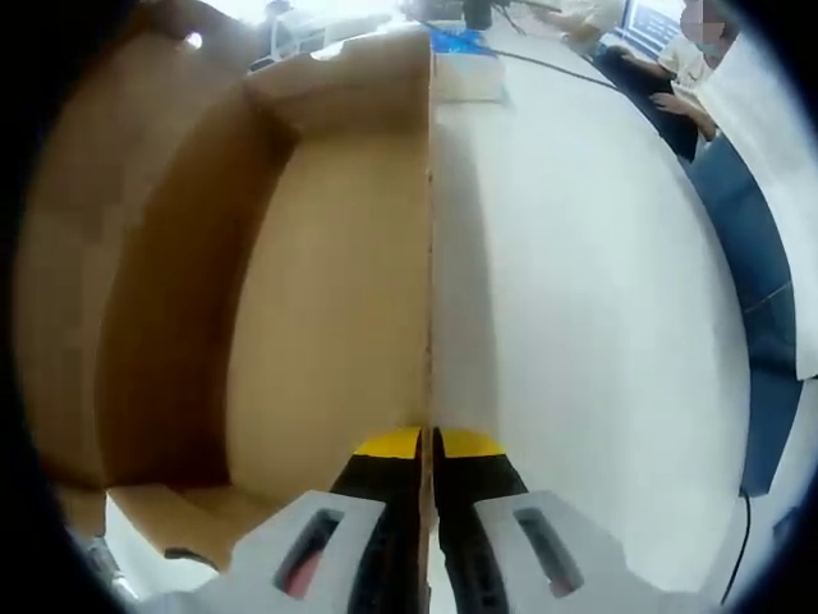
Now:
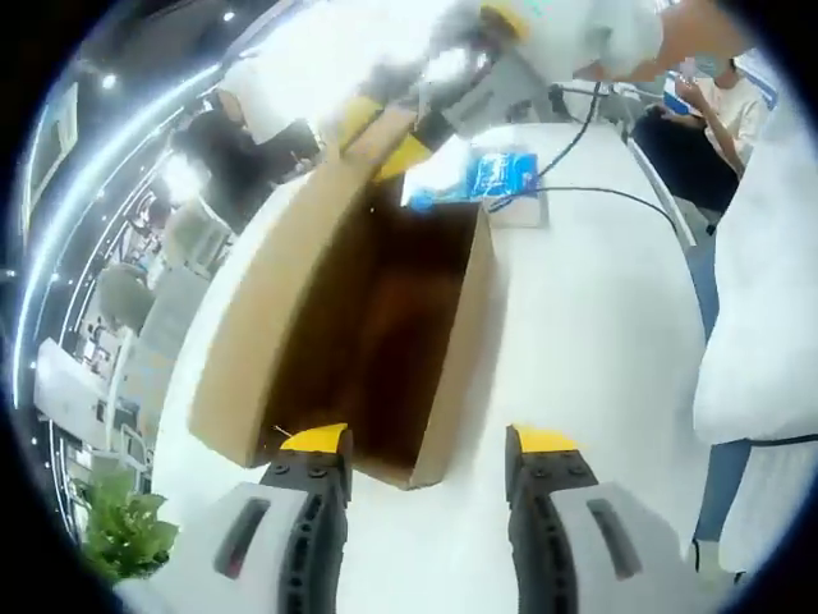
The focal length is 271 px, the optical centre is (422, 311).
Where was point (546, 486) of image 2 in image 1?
on the gripper
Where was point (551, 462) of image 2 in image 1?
on the gripper
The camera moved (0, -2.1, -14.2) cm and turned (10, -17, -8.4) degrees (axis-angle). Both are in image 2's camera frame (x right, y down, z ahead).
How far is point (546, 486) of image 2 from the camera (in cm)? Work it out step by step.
Same point in image 1: it moves with the camera, so can't triangulate
Depth by eye ≈ 6.1 cm
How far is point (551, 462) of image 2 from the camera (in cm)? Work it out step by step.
Same point in image 1: it moves with the camera, so can't triangulate
Depth by eye ≈ 7.3 cm
